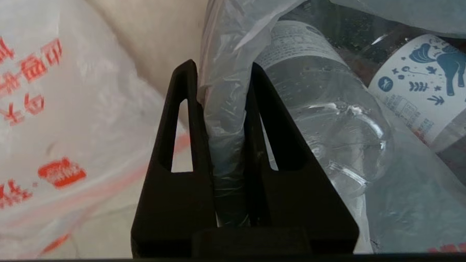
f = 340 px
### For my lab report, what is the width of the small red logo near (61, 172)? A rough figure will do.
4 cm

